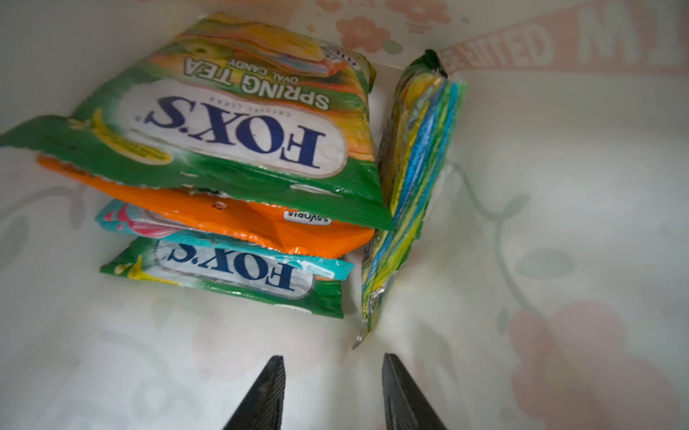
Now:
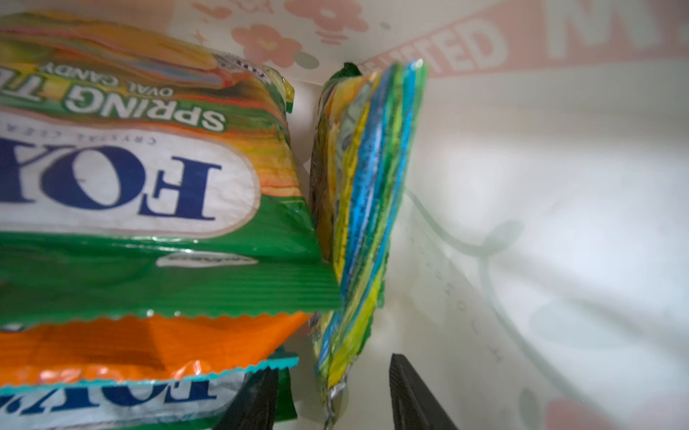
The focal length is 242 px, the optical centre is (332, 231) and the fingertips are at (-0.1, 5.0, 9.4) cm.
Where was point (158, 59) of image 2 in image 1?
[288, 54]
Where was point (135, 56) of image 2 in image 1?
[275, 52]
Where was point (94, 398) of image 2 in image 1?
[231, 268]
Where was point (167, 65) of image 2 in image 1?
[293, 58]
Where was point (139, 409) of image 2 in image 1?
[252, 282]
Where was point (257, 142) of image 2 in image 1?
[348, 119]
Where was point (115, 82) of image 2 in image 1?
[265, 72]
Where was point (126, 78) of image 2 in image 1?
[271, 69]
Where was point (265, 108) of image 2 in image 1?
[355, 92]
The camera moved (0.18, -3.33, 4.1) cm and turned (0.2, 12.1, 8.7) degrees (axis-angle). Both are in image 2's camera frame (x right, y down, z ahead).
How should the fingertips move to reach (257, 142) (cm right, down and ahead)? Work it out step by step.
In image 1: (348, 119)
Lens distortion: small, but non-square pixels can throw off triangulation
Depth by eye ≈ 9.2 cm
Right of the camera ≈ -2.9 cm
Down from the camera ≈ -3.2 cm
Offset = (right, down, depth) − fingertips = (-2.9, -3.2, 9.2) − (-0.1, 5.0, 9.4) = (-2.8, -8.2, -0.2) cm
Is that point where the fingertips would close? no
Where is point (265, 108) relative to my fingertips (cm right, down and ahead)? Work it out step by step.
In image 1: (355, 92)
Lens distortion: small, but non-square pixels can throw off triangulation
Depth by eye ≈ 10.4 cm
Right of the camera ≈ -2.9 cm
Down from the camera ≈ -5.0 cm
Offset = (right, down, depth) − fingertips = (-2.9, -5.0, 10.4) − (-0.1, 5.0, 9.4) = (-2.8, -10.0, 1.0) cm
Is that point where the fingertips would close? no
